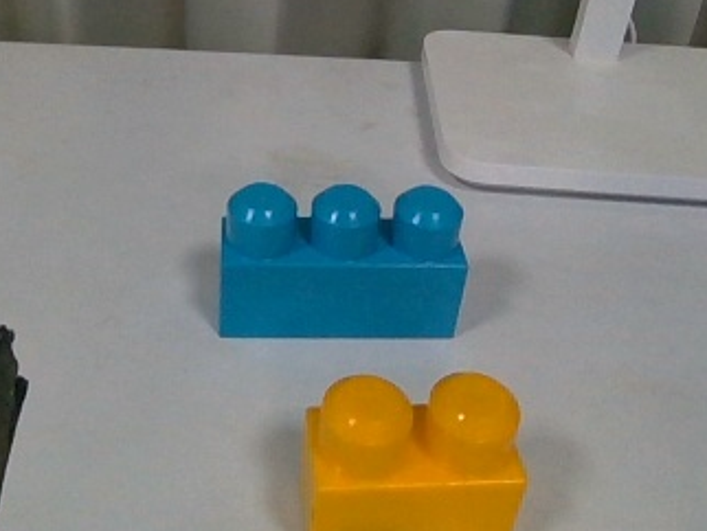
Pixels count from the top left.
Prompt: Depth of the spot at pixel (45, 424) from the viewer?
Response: 30.3 centimetres

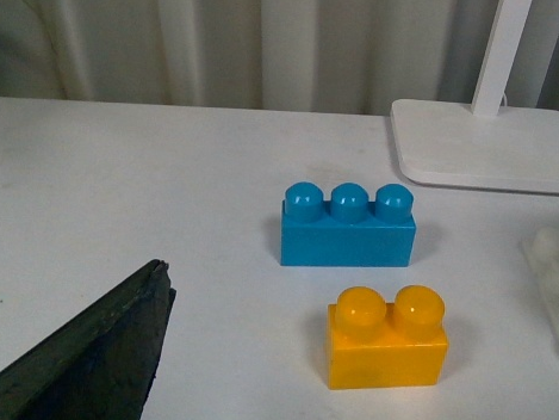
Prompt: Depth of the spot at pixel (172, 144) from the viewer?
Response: 49.8 centimetres

